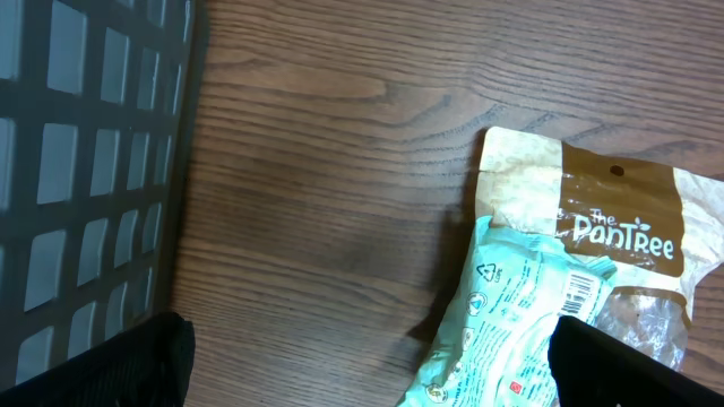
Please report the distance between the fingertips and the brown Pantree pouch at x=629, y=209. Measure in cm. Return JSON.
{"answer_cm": 17.8}

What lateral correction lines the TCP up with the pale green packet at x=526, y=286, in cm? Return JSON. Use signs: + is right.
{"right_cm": 8.1}

